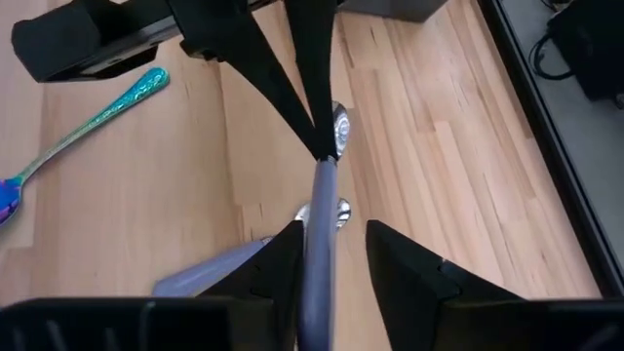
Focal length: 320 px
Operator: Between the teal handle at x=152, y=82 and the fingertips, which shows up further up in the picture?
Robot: The teal handle at x=152, y=82.
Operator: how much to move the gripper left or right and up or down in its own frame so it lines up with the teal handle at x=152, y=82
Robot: 14.7 cm left, then 3.7 cm up.
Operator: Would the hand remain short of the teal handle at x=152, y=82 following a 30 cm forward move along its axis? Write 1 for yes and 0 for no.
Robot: 0
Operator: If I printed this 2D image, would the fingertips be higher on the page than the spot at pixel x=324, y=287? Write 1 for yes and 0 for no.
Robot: 1.
